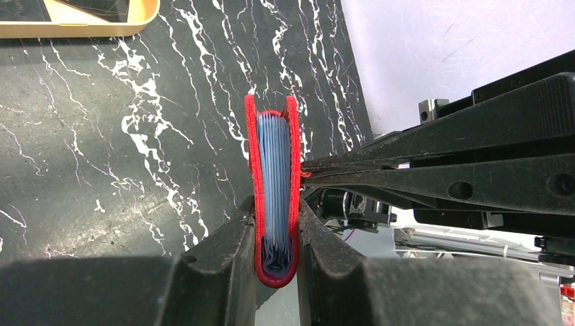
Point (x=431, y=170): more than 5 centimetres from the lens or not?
yep
